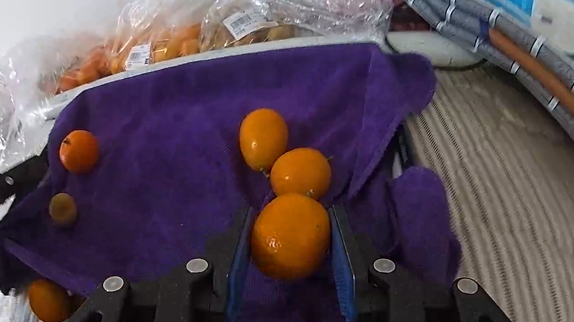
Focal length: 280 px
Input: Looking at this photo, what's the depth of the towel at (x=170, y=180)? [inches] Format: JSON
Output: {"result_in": 7.3}
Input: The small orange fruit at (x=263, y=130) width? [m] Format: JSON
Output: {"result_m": 0.030}
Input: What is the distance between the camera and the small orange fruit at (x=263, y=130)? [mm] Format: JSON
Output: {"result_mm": 170}
